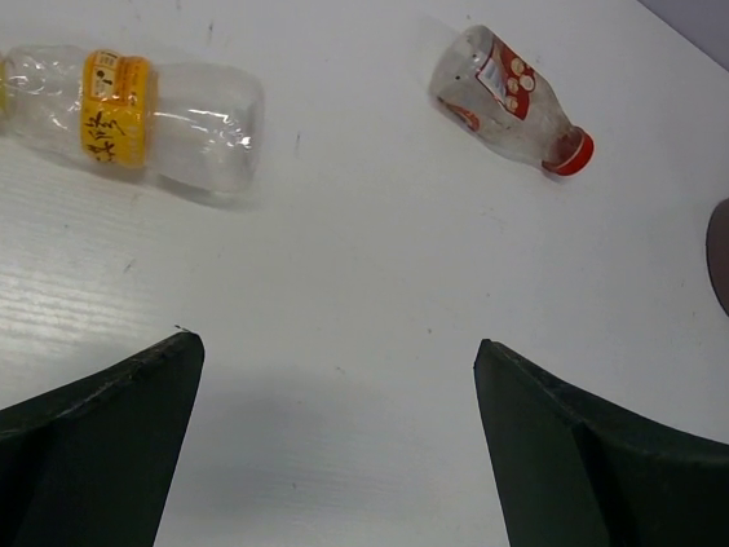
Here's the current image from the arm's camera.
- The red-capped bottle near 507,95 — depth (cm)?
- about 38 cm
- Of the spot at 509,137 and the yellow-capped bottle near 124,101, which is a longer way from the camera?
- the spot at 509,137
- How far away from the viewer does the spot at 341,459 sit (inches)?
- about 13 in
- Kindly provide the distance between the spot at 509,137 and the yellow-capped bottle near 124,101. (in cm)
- about 28 cm
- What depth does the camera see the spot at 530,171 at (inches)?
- about 18 in
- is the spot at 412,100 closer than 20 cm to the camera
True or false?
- false
